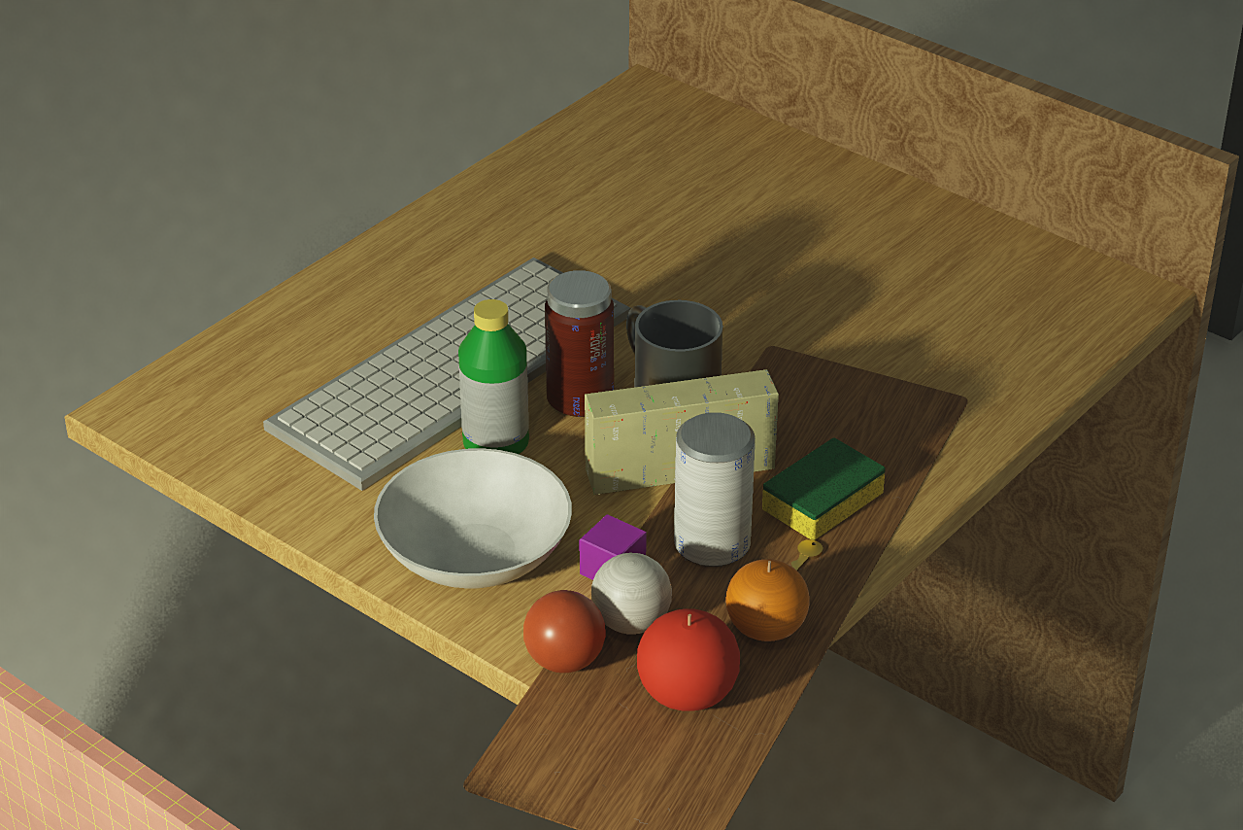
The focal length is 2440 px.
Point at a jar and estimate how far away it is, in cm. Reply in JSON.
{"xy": [578, 339], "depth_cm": 219.5}
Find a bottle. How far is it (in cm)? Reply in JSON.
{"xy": [493, 382], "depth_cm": 215.2}
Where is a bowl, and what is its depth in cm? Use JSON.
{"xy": [473, 516], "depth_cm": 213.6}
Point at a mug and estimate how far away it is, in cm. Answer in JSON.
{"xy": [675, 342], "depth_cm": 227.5}
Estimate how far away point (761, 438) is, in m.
2.17
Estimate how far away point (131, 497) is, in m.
3.29
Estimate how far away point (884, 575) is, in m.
2.08
